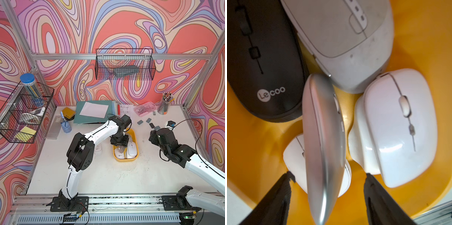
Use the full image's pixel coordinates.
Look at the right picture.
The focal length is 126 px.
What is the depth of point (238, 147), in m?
0.094
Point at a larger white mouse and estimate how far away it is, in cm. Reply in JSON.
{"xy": [397, 127], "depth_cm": 9.9}
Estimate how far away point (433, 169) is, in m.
0.126
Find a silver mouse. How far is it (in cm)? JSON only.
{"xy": [321, 135], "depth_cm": 8.0}
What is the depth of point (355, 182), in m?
0.168
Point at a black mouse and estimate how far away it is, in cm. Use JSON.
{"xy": [255, 59], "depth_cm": 8.7}
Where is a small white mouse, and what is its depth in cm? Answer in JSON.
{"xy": [294, 155], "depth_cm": 13.2}
